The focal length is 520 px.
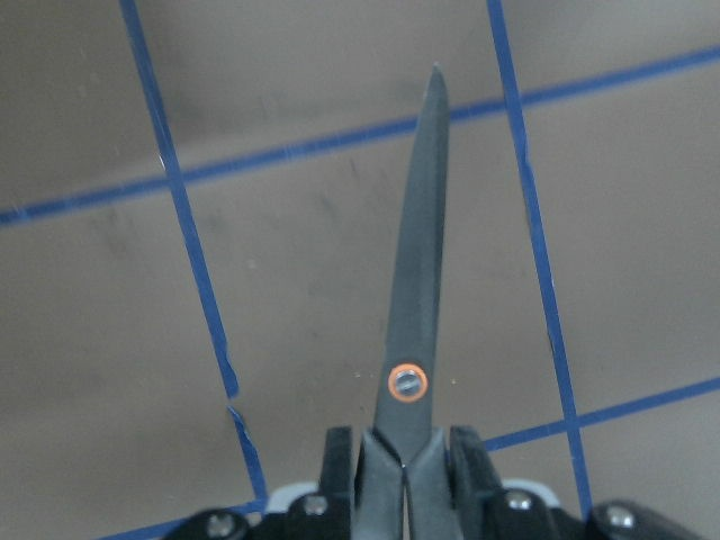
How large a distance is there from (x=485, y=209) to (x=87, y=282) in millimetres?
282

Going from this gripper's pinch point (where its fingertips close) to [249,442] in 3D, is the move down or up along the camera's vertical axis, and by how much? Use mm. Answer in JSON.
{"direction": "down", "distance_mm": 66}

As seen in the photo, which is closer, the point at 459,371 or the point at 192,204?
the point at 192,204

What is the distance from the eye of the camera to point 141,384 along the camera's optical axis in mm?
369

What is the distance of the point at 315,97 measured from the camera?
0.35 metres

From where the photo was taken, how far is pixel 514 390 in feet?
1.29

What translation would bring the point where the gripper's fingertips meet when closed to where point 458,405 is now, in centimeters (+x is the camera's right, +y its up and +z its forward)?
(6.0, -4.2, 22.9)

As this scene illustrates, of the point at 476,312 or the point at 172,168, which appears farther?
the point at 476,312

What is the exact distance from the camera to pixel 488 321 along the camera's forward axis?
38.4 centimetres

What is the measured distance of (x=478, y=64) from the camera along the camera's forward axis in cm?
36.1

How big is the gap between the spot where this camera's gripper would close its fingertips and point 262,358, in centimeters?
22.9

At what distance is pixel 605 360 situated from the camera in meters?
0.40

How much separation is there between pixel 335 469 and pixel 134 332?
27.8 cm

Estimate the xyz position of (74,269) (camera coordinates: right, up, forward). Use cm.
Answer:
(-19.6, 0.2, 35.6)

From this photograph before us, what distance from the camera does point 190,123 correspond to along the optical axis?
35.1cm

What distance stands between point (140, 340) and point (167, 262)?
5.8 centimetres

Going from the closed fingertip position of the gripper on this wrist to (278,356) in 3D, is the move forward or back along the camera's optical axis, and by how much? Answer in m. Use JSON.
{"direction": "forward", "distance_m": 0.214}

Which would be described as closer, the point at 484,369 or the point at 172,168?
the point at 172,168

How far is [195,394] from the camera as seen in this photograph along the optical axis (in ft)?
1.22

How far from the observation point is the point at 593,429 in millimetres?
401

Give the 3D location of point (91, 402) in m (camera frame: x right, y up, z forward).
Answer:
(-0.190, -0.092, 0.368)

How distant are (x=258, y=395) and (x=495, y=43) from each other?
298mm

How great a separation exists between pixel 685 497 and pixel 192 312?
1.342 feet

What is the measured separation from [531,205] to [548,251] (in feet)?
0.12

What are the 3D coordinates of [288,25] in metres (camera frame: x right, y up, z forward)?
(-0.049, 0.165, 0.348)
